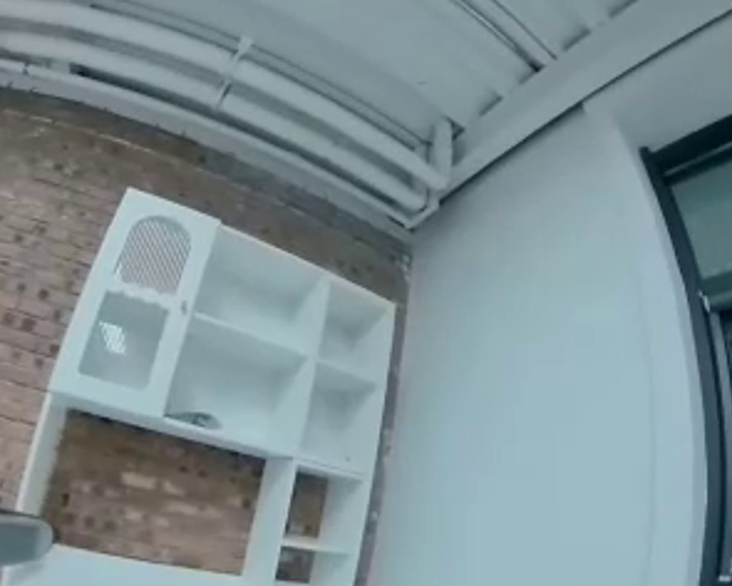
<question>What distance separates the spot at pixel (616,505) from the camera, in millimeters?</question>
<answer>776 mm.</answer>
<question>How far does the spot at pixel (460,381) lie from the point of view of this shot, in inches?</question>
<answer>55.7 in.</answer>
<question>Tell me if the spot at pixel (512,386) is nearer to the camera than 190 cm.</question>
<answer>Yes.</answer>
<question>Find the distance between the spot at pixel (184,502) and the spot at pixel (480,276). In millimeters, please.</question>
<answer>1421 mm.</answer>
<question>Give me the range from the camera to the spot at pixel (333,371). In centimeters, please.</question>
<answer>122.8 cm.</answer>
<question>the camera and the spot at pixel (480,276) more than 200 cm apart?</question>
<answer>No.</answer>
